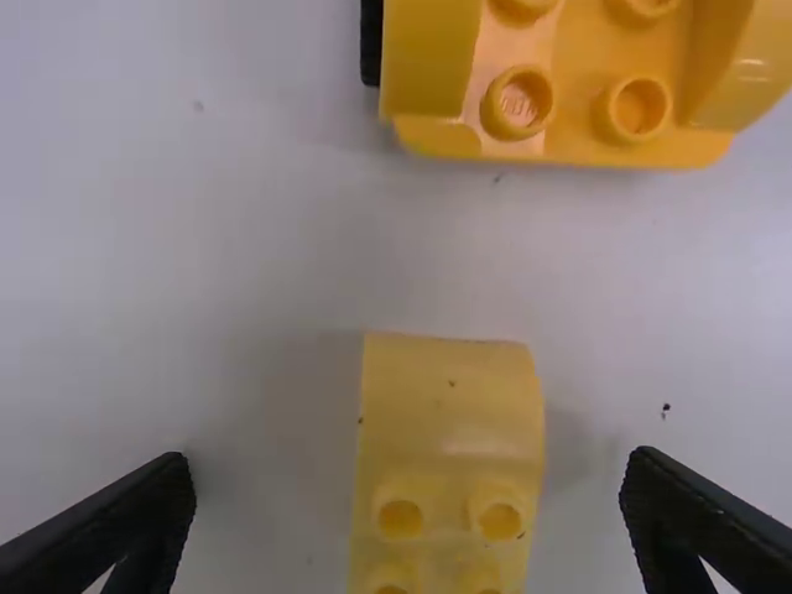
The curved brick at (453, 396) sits 3.2 inches from the camera.
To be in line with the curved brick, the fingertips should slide 0.3 inches right.
